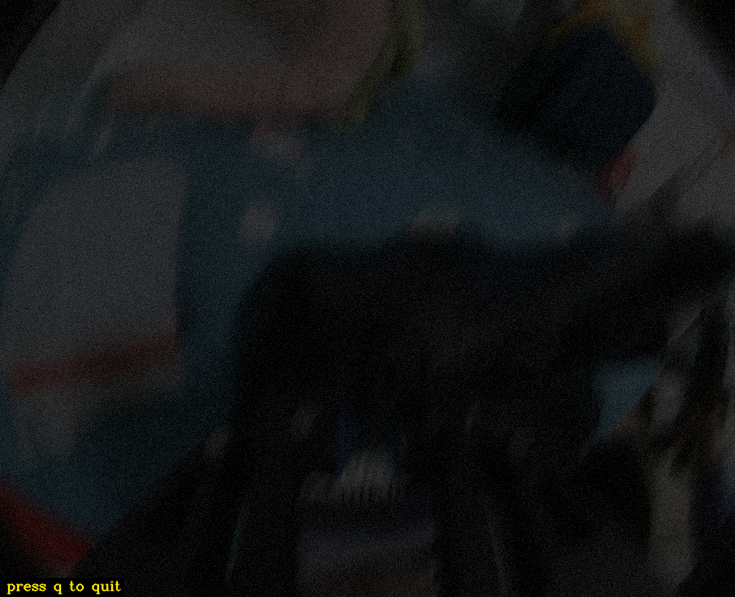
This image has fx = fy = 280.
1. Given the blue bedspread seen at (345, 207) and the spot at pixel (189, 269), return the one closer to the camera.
spot at pixel (189, 269)
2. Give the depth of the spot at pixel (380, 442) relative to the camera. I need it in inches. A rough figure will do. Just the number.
7
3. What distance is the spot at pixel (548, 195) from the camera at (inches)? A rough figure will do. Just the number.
27
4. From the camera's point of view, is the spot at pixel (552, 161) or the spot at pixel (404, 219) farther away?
spot at pixel (552, 161)
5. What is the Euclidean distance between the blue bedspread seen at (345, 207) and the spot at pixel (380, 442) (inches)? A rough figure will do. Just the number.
11
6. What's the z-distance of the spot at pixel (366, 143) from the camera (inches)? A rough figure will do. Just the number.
18
